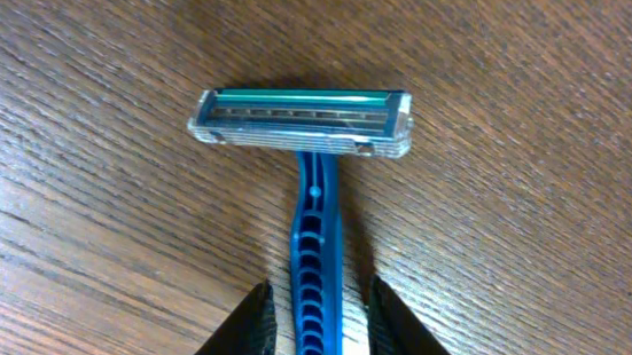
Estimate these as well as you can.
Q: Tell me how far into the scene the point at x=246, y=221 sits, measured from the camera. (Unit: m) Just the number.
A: 0.094
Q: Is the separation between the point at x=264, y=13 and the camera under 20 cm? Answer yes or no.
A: yes
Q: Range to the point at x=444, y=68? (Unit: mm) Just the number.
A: 86
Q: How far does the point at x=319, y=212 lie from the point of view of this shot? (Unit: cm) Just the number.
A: 8.5
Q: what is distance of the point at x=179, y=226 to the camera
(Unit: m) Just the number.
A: 0.093
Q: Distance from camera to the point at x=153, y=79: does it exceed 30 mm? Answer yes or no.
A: yes
